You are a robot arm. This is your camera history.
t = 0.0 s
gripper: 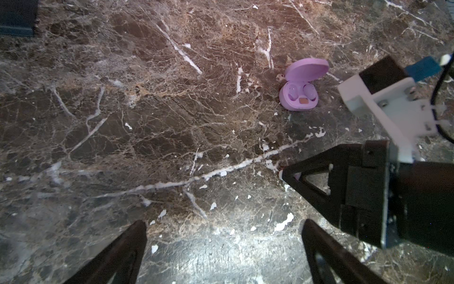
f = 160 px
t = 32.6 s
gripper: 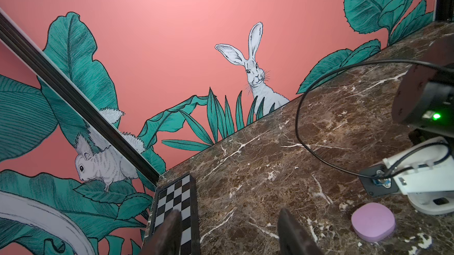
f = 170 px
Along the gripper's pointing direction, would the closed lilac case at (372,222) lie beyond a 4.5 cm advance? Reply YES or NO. YES
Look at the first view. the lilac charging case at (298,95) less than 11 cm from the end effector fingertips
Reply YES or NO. NO
